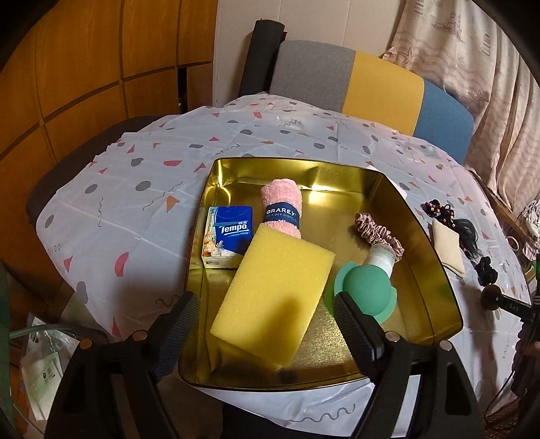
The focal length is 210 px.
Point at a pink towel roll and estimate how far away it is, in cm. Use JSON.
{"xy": [282, 209], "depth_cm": 22.1}
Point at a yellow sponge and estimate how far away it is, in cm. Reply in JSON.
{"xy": [273, 287], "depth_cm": 15.9}
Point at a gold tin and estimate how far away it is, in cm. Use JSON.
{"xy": [435, 280], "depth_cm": 18.5}
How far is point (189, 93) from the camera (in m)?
0.949
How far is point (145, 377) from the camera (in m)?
0.048
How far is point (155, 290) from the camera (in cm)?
19.0
